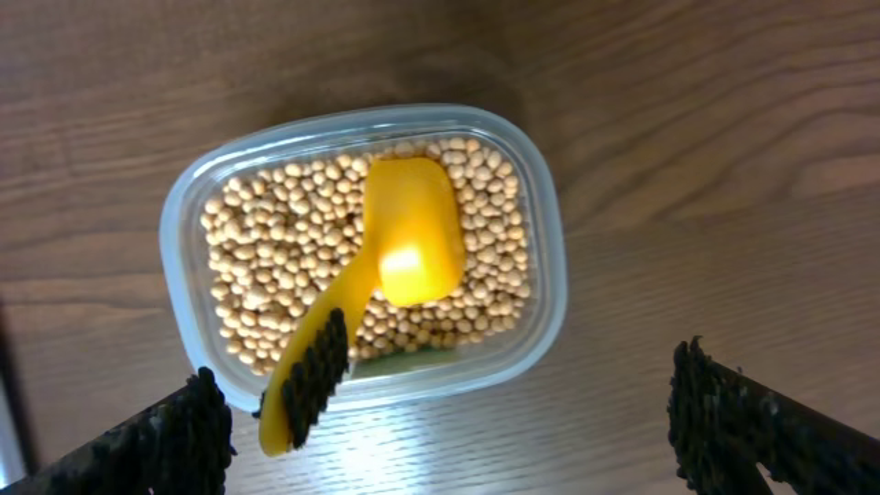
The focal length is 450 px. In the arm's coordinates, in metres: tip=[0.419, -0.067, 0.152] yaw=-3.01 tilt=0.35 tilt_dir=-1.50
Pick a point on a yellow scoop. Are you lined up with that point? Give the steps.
Yellow scoop: at (407, 261)
Spot straight below the gripper: (431, 304)
Error right in the image ≈ -0.010 m
Error up in the image ≈ 0.023 m
Image right, in the arm's axes = (cos(yaw), sin(yaw)) = (cos(-3.01), sin(-3.01)) = (-0.991, -0.131)
Image up, in the arm's axes = (-sin(yaw), cos(yaw)) = (0.131, -0.991)
Move = error right × image right + error up × image up = -0.010 × (-0.991, -0.131) + 0.023 × (0.131, -0.991) = (0.013, -0.021) m
Target = tip + move = (0.419, -0.067) + (0.013, -0.021) = (0.432, -0.088) m
Length of the move = √(0.013² + (-0.021)²) = 0.025 m
Lined up (within 0.02 m)? 0.025 ≥ 0.02, so no
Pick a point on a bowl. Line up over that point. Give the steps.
Bowl: at (426, 373)
Spot straight below the gripper: (431, 304)
Error right in the image ≈ -0.002 m
Error up in the image ≈ -0.026 m
Image right, in the arm's axes = (cos(yaw), sin(yaw)) = (cos(-3.01), sin(-3.01)) = (-0.991, -0.131)
Image up, in the arm's axes = (-sin(yaw), cos(yaw)) = (0.131, -0.991)
Move = error right × image right + error up × image up = -0.002 × (-0.991, -0.131) + (-0.026) × (0.131, -0.991) = (-0.001, 0.026) m
Target = tip + move = (0.419, -0.067) + (-0.001, 0.026) = (0.418, -0.041) m
Length of the move = √((-0.001)² + 0.026²) = 0.026 m
Lined up before the move (within 0.02 m)? 0.026 ≥ 0.02, so no
